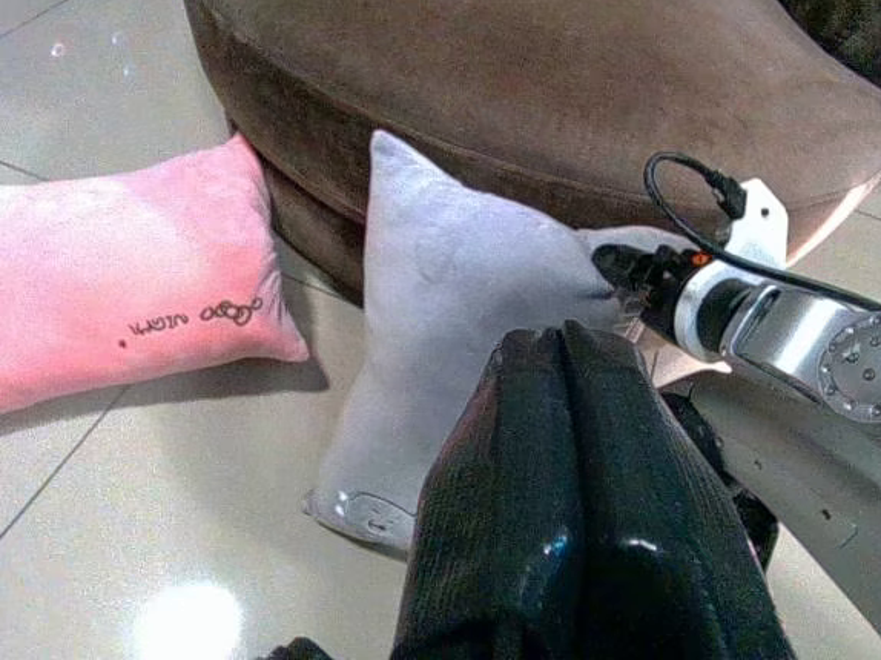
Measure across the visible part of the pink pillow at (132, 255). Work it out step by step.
Real span ≈ 21.0 cm
Edge pixels: (119, 176), (153, 377)
Apparent span = √((153 − 119)² + (377 − 176)²) = 204 px
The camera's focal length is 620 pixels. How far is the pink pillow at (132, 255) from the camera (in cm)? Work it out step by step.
Depth = focal length × real span ÷ apparent span = 620 × 21.0 ÷ 204 = 63.8 cm
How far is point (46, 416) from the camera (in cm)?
61.6
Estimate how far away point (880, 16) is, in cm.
58.3
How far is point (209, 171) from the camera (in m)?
0.642
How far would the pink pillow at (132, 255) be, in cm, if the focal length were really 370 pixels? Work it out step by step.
Depth = focal length × real span ÷ apparent span = 370 × 21.0 ÷ 204 = 38.1 cm
